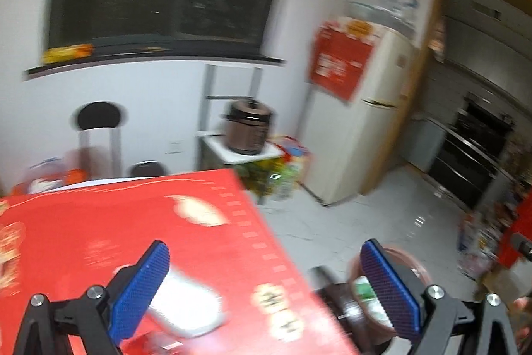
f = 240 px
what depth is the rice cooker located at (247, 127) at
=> The depth is 120.9 centimetres.
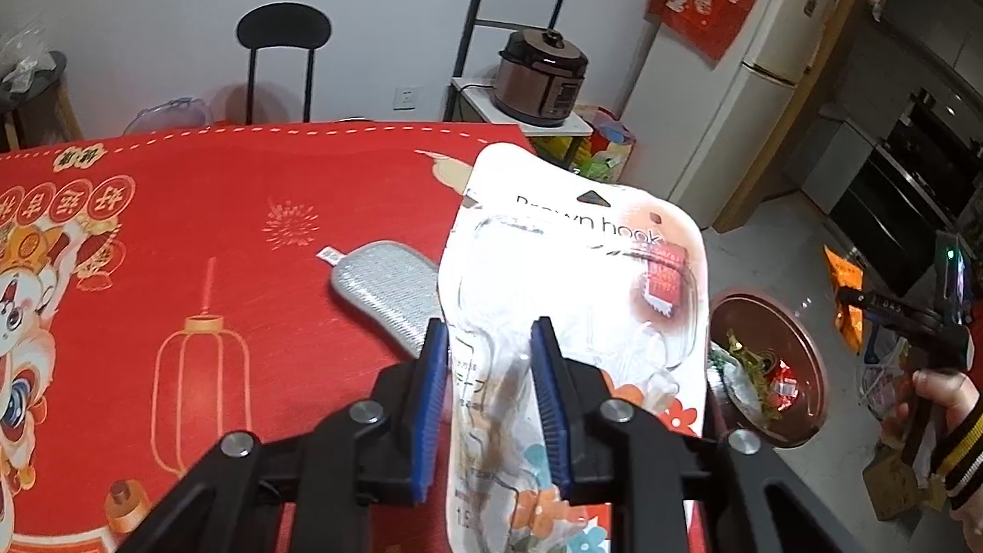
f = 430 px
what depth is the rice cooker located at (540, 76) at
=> The depth is 119.7 centimetres.
